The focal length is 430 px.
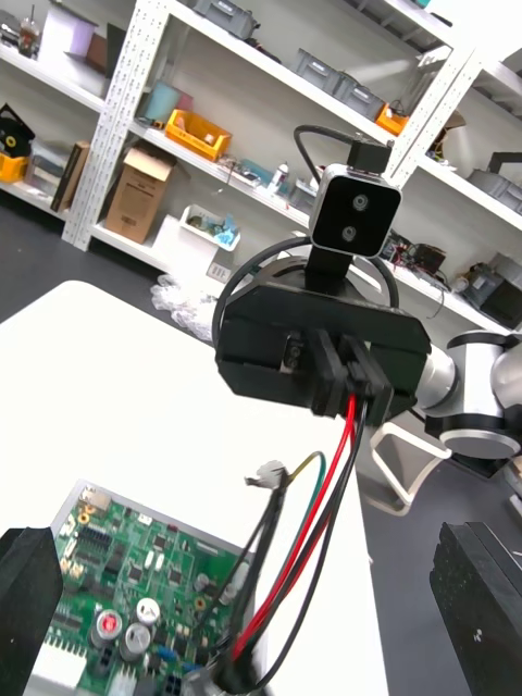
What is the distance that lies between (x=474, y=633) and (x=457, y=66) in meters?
2.52

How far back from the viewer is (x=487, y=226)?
2.66m

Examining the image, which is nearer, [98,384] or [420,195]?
[98,384]

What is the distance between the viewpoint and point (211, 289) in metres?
2.62

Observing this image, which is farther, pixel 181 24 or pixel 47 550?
pixel 181 24

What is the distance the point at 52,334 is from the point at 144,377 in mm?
183

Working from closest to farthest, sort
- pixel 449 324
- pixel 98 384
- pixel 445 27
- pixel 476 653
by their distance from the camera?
pixel 476 653, pixel 98 384, pixel 445 27, pixel 449 324

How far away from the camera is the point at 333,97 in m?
2.09

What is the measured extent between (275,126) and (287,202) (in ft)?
1.42

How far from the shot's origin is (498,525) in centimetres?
234.6

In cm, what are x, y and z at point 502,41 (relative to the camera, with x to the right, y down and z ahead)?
(115.5, -143.5, 198.6)

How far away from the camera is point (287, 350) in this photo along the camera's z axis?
0.23 m

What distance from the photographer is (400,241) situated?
251.0cm

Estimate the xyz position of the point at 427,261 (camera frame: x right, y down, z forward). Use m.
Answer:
(1.094, -0.545, 2.729)

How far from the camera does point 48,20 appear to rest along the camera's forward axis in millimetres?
2170

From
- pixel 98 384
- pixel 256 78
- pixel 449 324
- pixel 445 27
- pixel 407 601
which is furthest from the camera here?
pixel 449 324

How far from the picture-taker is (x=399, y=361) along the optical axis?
0.24 meters

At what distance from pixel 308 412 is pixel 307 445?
125 mm

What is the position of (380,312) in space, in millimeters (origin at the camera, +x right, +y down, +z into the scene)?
(65, -18, 227)

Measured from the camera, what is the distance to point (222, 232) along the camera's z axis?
2.55 metres

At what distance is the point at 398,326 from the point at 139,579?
0.979 feet

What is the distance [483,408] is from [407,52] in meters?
2.53
